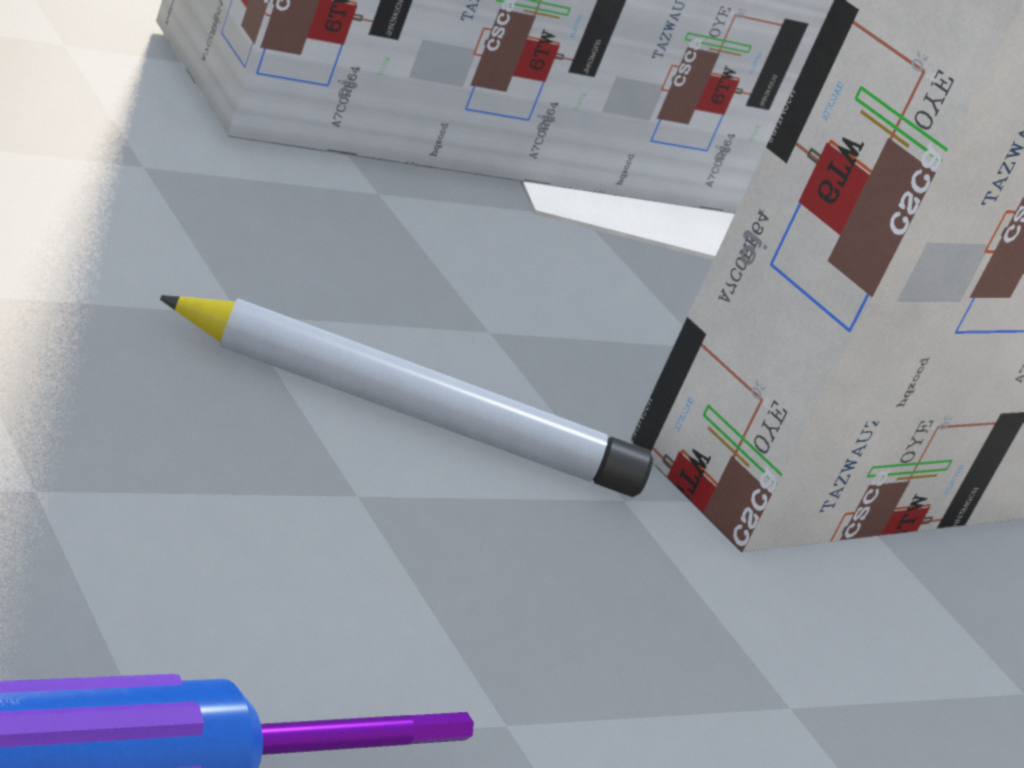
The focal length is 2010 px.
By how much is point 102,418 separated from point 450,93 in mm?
158

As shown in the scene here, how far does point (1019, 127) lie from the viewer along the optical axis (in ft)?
1.118

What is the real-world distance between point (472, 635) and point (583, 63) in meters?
0.194

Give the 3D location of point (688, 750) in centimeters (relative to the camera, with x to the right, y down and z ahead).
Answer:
(2.7, 5.7, 31.2)

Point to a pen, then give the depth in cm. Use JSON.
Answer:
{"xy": [419, 392], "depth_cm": 36.5}

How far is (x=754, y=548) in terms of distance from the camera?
372 millimetres

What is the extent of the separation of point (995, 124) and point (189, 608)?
0.507 feet

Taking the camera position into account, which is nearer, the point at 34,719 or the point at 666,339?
the point at 34,719

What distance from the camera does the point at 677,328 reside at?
1.470 ft

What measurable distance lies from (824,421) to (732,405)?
0.019 m

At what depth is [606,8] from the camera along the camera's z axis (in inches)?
18.34

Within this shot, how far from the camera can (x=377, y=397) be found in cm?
36.6

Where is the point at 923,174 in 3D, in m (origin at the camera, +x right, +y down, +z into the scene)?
(0.069, -0.035, 0.337)

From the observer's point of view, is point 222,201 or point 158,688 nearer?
point 158,688

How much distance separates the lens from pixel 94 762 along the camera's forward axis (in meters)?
0.242

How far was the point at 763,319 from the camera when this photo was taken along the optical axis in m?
0.365

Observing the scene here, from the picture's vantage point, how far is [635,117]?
48.8cm

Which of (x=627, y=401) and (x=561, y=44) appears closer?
(x=627, y=401)
